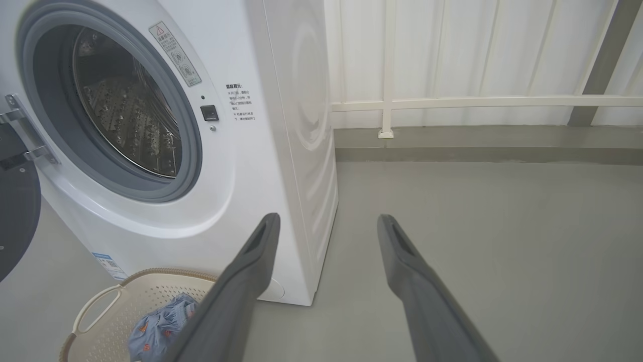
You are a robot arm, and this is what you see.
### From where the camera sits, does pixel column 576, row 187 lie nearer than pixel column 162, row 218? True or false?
False.

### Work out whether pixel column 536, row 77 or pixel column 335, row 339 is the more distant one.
Pixel column 536, row 77.

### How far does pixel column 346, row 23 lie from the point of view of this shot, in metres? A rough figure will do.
About 1.04 m.

